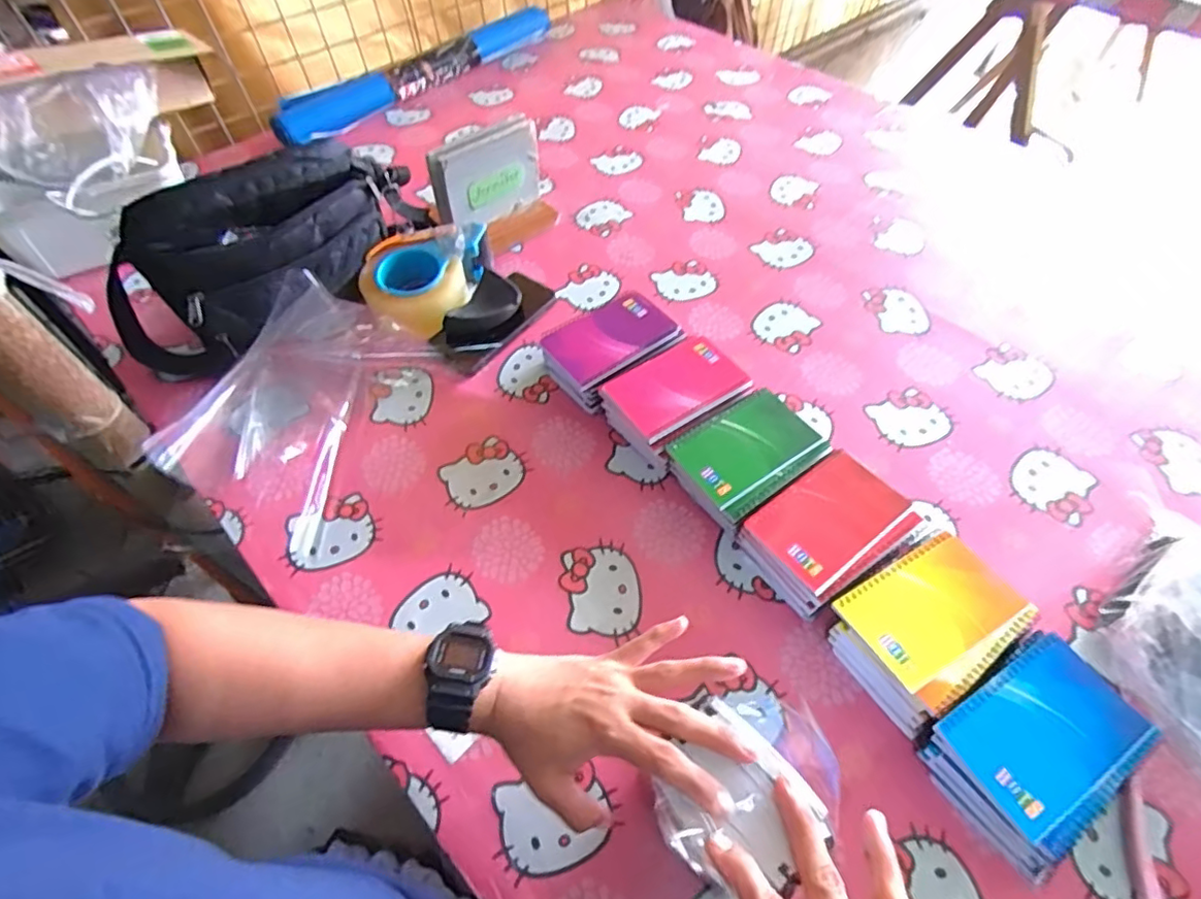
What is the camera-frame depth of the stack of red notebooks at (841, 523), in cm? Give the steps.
Opposite edges: (764, 578), (887, 483)
Physical size parallel to the image plane ≈ 14.1 cm
Size in the image = √((887 − 764)² + (578 − 483)²) = 155 px
Focal length ≈ 590 px
Distance = focal length × physical size ÷ size in the image = 590 × 14.1 ÷ 155 = 53.7 cm
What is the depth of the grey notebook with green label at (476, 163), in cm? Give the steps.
Opposite edges: (434, 196), (538, 155)
Physical size parallel to the image plane ≈ 15.1 cm
Size in the image = √((538 − 434)² + (196 − 155)²) = 112 px
Distance = focal length × physical size ÷ size in the image = 590 × 15.1 ÷ 112 = 79.5 cm
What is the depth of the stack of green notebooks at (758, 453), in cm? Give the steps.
Opposite edges: (692, 498), (795, 413)
Physical size parallel to the image plane ≈ 13.1 cm
Size in the image = √((795 − 692)² + (498 − 413)²) = 134 px
Distance = focal length × physical size ÷ size in the image = 590 × 13.1 ÷ 134 = 57.7 cm
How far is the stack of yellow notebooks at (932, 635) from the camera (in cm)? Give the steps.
Opposite edges: (859, 684), (991, 569)
Physical size parallel to the image plane ≈ 14.3 cm
Size in the image = √((991 − 859)² + (684 − 569)²) = 175 px
Distance = focal length × physical size ÷ size in the image = 590 × 14.3 ÷ 175 = 48.2 cm
